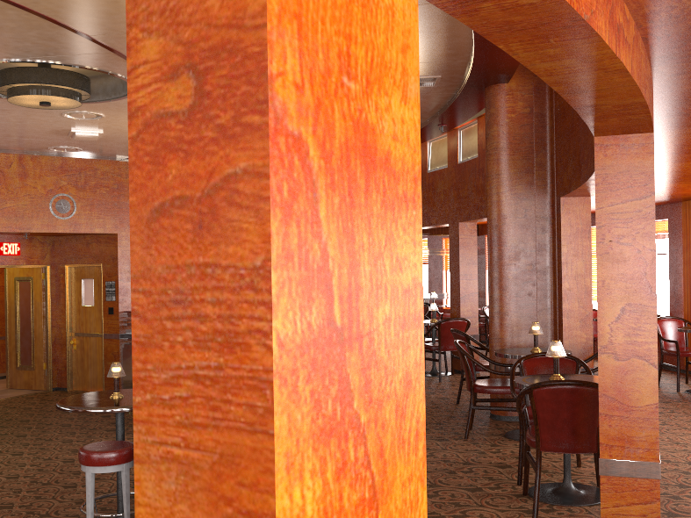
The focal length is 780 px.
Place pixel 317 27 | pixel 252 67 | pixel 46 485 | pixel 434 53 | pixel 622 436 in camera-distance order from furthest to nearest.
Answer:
1. pixel 46 485
2. pixel 434 53
3. pixel 622 436
4. pixel 317 27
5. pixel 252 67

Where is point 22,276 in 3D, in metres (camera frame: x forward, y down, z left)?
(12.66, 0.29, 5.19)

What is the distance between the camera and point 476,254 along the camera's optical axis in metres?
10.5

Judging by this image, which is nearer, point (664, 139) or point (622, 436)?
point (622, 436)

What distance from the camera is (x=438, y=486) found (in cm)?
510

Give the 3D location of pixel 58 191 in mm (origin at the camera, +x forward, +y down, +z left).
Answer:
(11431, -973, 4160)

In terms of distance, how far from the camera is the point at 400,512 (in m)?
1.12

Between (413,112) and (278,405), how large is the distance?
503mm

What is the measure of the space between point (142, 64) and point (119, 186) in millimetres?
11355

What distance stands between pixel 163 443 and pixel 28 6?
4924 millimetres

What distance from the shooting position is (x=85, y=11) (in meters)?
5.30

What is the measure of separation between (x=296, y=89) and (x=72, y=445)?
8.32m

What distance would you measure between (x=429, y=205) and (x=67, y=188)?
530 centimetres

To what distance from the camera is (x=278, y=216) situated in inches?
36.6

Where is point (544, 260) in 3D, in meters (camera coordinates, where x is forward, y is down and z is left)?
(7.20, 0.01, -1.86)

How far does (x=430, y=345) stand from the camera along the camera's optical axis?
9.96 meters

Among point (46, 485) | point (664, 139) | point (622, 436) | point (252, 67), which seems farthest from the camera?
point (46, 485)

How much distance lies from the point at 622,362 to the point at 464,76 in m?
4.19

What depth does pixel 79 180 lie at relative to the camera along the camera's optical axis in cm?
1160

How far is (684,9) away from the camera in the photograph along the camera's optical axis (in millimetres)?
2445

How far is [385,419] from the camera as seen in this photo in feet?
3.60

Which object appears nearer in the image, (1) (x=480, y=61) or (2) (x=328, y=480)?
(2) (x=328, y=480)
